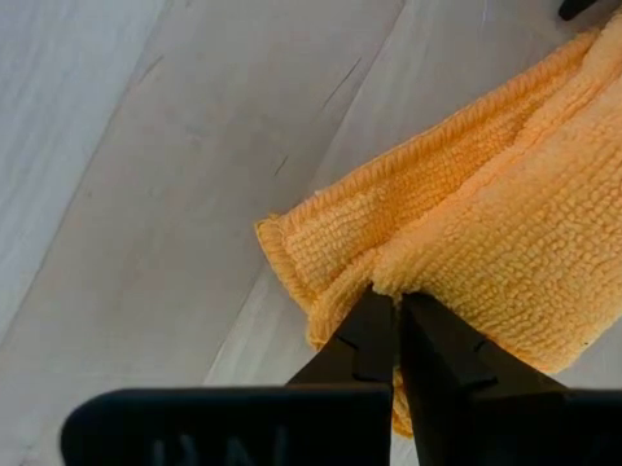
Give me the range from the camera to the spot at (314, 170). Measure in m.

0.101 meters from the camera.

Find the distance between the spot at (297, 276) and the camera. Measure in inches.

I'd say 4.2 inches.

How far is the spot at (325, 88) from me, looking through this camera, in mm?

97 millimeters or so.

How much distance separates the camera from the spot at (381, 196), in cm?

The depth is 10.4 centimeters.

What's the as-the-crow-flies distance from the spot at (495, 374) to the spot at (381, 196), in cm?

About 5.5 centimeters apart.

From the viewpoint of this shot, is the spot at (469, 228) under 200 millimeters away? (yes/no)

yes

